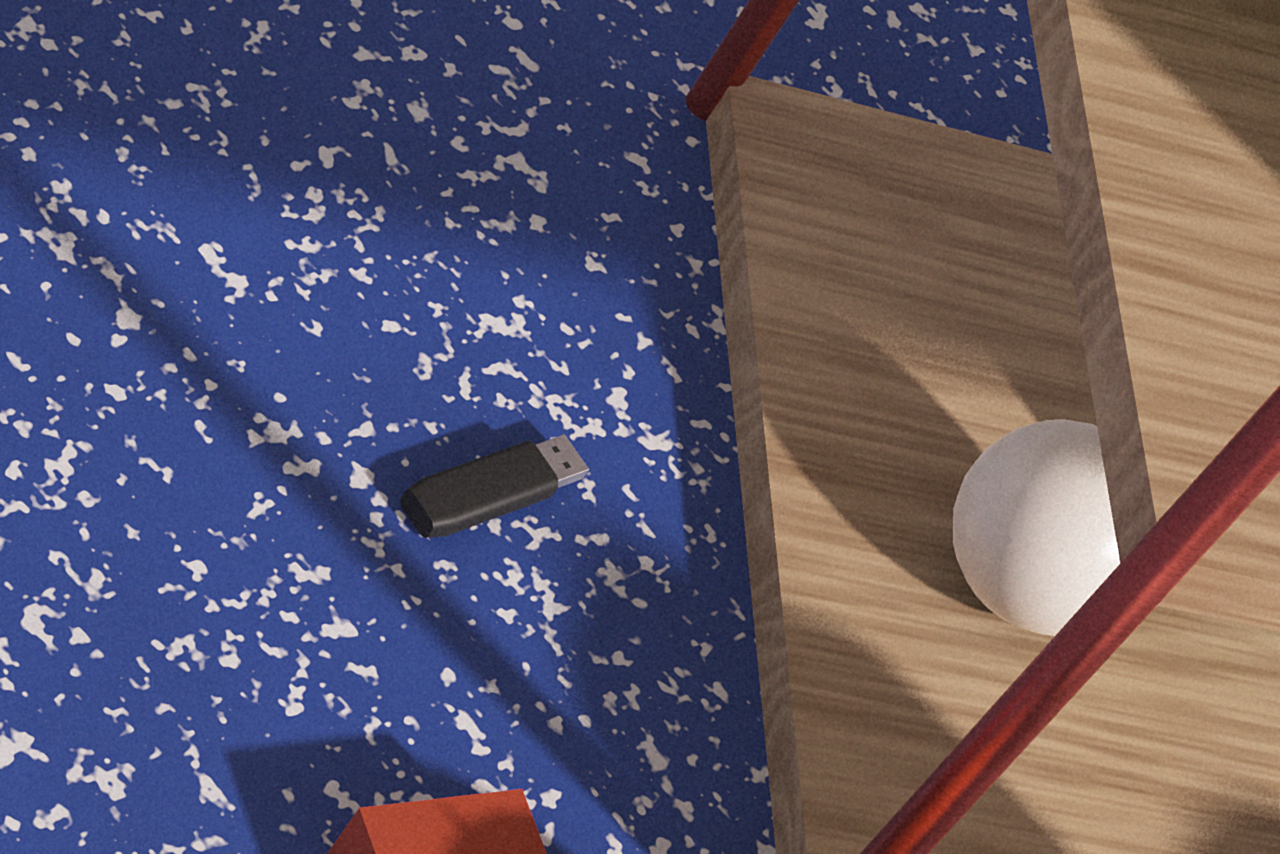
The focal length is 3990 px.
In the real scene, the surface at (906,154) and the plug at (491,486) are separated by 0.198 m, point to point.
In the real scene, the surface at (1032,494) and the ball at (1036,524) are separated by 0.008 m, point to point.
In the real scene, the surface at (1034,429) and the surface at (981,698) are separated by 0.071 m, point to point.
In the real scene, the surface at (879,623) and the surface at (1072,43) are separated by 0.178 m, point to point.
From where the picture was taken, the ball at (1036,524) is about 1.020 m away.
